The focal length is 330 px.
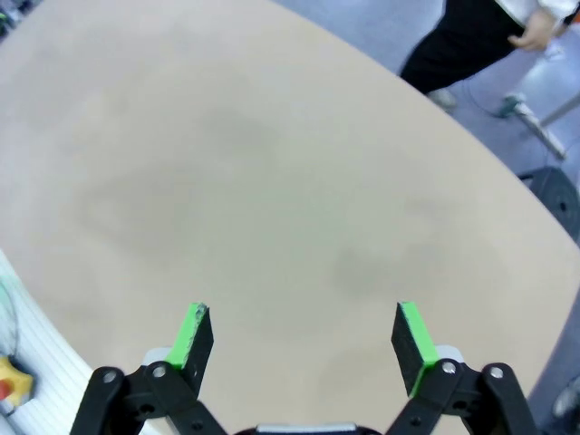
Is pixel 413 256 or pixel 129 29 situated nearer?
pixel 413 256

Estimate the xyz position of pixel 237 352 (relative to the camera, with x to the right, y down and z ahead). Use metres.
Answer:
(-0.063, 0.153, 0.362)

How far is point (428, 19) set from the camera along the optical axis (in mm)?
1493

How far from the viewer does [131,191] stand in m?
0.388

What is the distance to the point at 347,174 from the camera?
1.310 feet

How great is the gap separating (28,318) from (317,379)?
0.570 metres

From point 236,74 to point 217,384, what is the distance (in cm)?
40.4

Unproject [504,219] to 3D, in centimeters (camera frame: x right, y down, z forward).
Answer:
(30.2, -0.4, 39.8)

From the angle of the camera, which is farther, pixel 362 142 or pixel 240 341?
pixel 362 142

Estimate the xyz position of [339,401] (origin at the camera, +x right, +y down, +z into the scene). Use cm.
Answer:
(5.8, 21.6, 35.5)

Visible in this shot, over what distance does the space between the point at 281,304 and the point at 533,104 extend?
1936 mm

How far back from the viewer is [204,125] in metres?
0.404

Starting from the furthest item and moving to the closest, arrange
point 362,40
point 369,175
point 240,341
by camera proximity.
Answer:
point 362,40
point 369,175
point 240,341

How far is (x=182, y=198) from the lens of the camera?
1.274 feet

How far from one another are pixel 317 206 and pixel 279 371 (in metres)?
0.202

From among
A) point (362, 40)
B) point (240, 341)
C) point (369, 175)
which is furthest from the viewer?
point (362, 40)

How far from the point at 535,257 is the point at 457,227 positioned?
5.96 inches

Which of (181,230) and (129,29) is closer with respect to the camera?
(181,230)

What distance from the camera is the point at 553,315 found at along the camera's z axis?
37.6 centimetres

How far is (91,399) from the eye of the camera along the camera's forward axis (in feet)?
0.242

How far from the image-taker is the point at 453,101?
136.4 centimetres

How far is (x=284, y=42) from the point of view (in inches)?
16.92
